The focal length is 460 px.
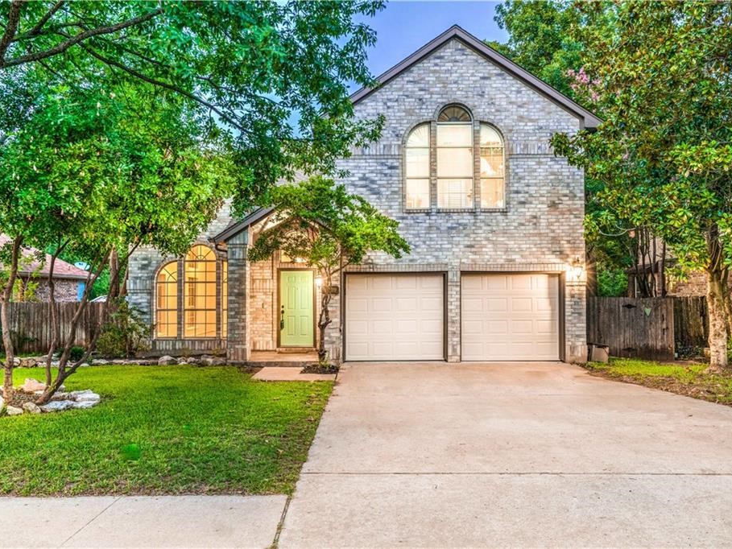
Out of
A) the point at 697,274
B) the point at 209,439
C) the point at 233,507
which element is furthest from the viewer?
the point at 697,274

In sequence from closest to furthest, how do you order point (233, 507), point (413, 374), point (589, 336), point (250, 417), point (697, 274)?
1. point (233, 507)
2. point (250, 417)
3. point (413, 374)
4. point (589, 336)
5. point (697, 274)

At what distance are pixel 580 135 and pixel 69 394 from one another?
11.0 metres

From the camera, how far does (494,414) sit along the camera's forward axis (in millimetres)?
6684

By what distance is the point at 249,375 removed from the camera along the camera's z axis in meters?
9.70

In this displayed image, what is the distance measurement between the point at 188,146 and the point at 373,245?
4.07m

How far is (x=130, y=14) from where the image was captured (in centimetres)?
593

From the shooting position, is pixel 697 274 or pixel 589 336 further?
pixel 697 274

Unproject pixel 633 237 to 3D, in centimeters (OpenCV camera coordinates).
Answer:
(881, -121, 1544)

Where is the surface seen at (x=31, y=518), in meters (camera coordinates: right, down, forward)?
(-2.51, 1.83, 3.43)

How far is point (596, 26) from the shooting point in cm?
1110

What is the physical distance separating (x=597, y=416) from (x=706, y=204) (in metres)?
4.53

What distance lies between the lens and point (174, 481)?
4.06m

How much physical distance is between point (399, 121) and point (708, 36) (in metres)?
6.05

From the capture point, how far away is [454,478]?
4.27 meters

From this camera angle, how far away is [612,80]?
385 inches

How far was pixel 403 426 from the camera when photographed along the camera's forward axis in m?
6.03

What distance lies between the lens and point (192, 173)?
5.44 meters

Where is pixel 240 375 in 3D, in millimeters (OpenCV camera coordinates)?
(-2638, 2119, 9663)

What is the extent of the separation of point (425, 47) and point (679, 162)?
6228 millimetres

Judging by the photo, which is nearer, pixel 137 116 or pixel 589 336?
pixel 137 116

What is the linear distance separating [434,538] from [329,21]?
6376 millimetres

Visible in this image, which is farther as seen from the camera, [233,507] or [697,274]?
[697,274]
